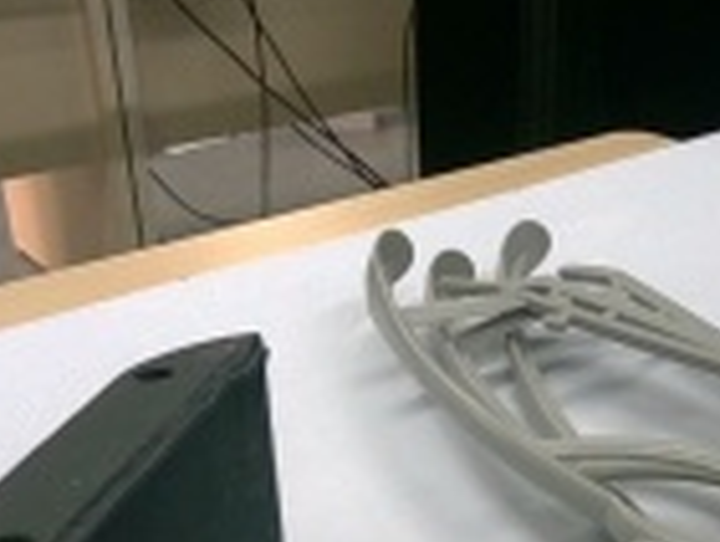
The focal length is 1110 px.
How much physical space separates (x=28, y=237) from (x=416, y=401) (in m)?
2.00

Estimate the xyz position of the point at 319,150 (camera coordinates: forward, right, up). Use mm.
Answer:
(2074, -63, 215)

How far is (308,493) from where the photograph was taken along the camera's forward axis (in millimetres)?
369

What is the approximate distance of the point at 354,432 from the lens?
400 millimetres

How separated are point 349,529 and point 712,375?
0.527 ft

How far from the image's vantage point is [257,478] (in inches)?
3.76

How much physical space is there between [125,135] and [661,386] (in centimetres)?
152.6

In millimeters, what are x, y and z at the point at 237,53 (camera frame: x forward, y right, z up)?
(1880, -184, 346)

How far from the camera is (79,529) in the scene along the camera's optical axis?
0.07 meters

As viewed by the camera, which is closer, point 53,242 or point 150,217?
point 150,217

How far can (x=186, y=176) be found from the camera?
2300mm

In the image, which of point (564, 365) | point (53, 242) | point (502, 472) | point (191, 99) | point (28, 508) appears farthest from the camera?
point (53, 242)

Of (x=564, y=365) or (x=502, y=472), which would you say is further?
(x=564, y=365)

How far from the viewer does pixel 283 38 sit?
6.248 feet

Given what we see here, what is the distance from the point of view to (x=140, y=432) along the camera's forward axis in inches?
3.27

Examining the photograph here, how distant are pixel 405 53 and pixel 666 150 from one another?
137.3 centimetres

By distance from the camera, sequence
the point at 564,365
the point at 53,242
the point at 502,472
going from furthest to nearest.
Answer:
the point at 53,242 → the point at 564,365 → the point at 502,472

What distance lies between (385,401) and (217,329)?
0.323 ft

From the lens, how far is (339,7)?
1926 mm

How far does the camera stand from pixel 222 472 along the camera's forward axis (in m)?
0.09

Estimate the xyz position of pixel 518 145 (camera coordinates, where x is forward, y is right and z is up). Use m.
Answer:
(1.665, 0.240, 0.188)

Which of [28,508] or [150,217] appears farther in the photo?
[150,217]

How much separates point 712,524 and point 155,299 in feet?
0.90
